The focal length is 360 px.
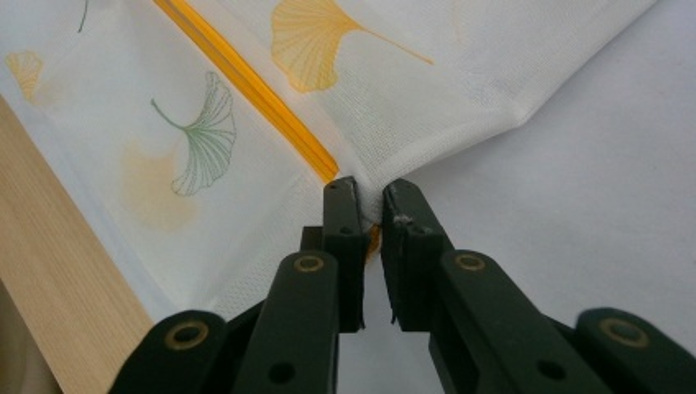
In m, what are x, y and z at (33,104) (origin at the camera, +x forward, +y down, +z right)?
(0.200, -0.052, -0.178)

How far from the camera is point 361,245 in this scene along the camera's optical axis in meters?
0.078

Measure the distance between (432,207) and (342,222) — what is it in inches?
2.57

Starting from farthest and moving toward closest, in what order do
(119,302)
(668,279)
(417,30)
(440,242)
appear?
(119,302) > (417,30) > (668,279) > (440,242)

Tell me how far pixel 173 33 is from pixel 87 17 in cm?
6.3

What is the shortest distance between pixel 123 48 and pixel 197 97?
60 millimetres

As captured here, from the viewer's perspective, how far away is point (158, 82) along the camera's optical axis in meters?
0.181

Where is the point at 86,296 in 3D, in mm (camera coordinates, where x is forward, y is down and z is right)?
(185, 52, -137)

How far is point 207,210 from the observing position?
162 millimetres

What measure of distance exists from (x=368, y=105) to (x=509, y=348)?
0.104 meters

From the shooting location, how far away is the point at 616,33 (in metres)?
0.134

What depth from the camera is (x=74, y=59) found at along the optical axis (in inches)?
7.76

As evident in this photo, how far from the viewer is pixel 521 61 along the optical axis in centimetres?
14.0

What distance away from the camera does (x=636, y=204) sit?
121 millimetres

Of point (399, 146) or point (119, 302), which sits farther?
point (119, 302)

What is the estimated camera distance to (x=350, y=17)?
16.1 cm

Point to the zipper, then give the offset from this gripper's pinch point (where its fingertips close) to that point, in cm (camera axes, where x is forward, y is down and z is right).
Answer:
(248, 91), offset (5.1, -5.5, -5.4)

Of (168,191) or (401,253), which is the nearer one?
(401,253)
